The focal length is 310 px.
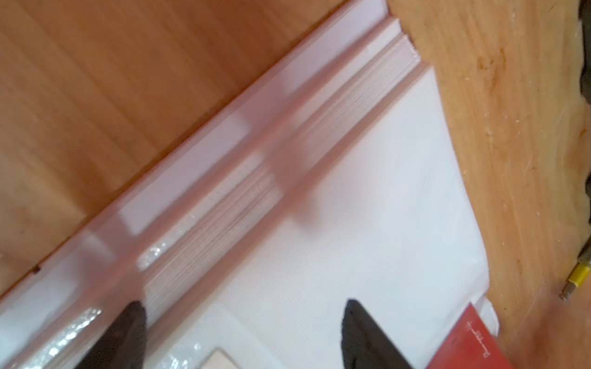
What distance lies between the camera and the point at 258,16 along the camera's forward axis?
3.91 inches

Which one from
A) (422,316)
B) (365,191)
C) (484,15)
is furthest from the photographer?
(422,316)

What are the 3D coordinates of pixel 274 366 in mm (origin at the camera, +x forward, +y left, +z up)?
(136, 10, -68)

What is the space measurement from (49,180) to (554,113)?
1.051 ft

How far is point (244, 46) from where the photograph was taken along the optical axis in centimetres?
10.0

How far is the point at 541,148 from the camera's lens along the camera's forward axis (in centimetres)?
26.8

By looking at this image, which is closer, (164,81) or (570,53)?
(164,81)

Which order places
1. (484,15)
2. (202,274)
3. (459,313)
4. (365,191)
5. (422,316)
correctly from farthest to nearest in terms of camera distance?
(459,313), (422,316), (484,15), (365,191), (202,274)

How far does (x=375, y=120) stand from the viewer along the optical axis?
13.5 cm

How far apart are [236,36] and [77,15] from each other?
4.7cm

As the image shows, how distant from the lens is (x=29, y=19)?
0.207ft

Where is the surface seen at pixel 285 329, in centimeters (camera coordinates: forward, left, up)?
(13.6, 0.6, -5.4)

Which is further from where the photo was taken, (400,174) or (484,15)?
(484,15)

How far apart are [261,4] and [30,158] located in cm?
8.3

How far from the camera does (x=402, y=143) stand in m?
0.147

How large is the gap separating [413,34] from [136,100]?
0.411ft

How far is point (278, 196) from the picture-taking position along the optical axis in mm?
121

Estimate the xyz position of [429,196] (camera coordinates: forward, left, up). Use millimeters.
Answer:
(169, -64, -4)

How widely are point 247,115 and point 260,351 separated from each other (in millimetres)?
86

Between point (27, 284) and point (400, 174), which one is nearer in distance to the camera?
point (27, 284)

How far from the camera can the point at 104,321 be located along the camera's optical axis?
97mm

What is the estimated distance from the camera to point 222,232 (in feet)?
0.364

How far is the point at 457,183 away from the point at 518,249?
0.531 ft
